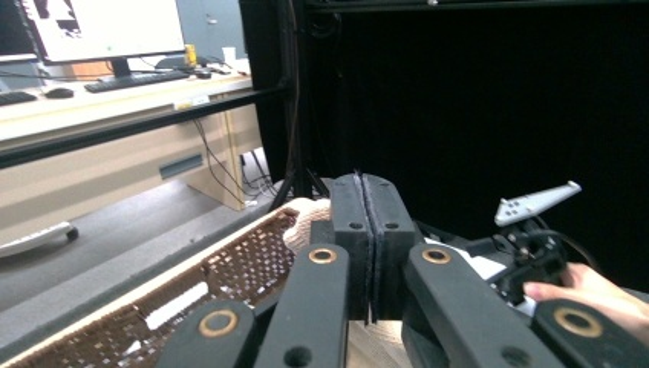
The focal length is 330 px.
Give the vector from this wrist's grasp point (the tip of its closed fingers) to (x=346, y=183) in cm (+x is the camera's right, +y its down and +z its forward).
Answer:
(-0.2, -0.8, 0.1)

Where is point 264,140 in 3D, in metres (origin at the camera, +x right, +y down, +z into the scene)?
(-0.319, -0.230, 1.744)

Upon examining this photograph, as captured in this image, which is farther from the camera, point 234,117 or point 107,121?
point 234,117

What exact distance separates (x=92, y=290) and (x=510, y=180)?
1.736m

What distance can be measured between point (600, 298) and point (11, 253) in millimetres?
2121

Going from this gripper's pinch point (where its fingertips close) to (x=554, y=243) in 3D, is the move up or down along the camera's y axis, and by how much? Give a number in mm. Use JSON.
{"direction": "down", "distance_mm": 58}

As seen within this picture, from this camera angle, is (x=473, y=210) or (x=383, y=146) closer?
(x=473, y=210)

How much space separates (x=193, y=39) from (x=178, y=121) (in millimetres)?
3504

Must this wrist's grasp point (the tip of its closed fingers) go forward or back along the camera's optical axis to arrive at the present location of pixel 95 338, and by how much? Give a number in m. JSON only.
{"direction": "forward", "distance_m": 0.220}

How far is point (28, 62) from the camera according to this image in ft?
4.601

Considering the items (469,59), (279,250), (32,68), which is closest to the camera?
(279,250)

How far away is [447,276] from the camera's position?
0.065 meters

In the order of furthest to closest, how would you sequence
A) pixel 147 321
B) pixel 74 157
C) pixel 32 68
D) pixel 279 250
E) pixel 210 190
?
1. pixel 210 190
2. pixel 32 68
3. pixel 74 157
4. pixel 279 250
5. pixel 147 321

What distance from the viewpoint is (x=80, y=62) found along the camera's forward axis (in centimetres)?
149.1

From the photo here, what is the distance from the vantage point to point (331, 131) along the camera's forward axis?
1.740 metres

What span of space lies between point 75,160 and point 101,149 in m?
0.097

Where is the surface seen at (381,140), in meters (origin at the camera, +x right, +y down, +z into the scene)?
(0.262, -0.202, 1.534)

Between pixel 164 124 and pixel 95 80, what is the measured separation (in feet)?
2.357

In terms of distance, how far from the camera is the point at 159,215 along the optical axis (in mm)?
1931

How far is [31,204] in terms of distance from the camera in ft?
4.012

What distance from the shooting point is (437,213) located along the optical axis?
1449 millimetres

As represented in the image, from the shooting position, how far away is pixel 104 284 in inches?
56.91

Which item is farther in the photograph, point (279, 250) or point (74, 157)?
point (74, 157)

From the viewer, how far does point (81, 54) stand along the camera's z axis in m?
1.474

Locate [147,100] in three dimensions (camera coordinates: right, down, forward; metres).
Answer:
(-0.732, -0.346, 1.364)

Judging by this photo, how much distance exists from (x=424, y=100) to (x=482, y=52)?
27.1 centimetres

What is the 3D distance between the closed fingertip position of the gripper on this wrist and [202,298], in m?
0.375
